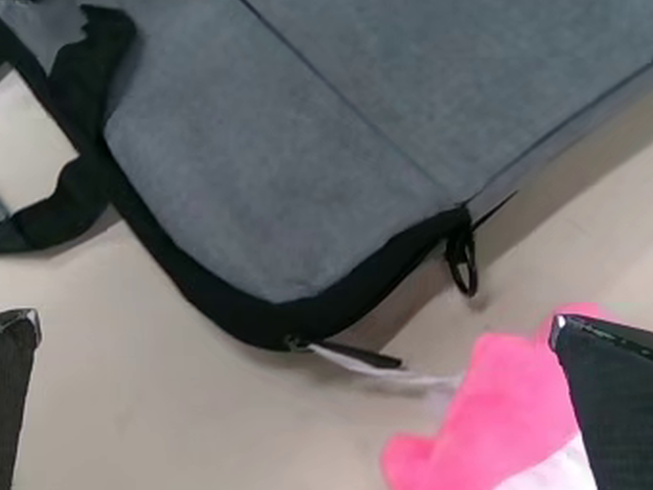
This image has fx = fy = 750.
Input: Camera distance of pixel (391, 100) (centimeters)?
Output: About 25.9 cm.
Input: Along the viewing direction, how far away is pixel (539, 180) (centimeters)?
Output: About 26.9 cm.
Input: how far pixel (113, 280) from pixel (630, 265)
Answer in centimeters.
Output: About 18.0 cm.
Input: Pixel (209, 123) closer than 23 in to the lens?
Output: Yes.
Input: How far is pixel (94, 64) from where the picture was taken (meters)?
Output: About 0.297 m.
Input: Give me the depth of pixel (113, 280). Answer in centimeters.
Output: About 28.3 cm.
